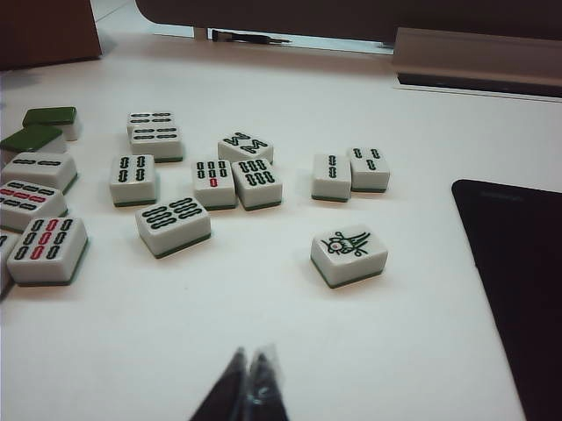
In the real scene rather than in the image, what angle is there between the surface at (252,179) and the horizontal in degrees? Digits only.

1

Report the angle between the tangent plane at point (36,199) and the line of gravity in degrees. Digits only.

89

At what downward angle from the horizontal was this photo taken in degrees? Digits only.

38

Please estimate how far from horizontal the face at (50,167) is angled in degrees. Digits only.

1

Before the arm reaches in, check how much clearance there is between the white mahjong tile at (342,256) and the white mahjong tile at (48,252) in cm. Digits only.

15.4

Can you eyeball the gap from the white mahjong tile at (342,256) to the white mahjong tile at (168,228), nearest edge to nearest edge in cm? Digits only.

7.6

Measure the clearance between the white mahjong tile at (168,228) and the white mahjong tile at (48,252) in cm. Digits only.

3.3

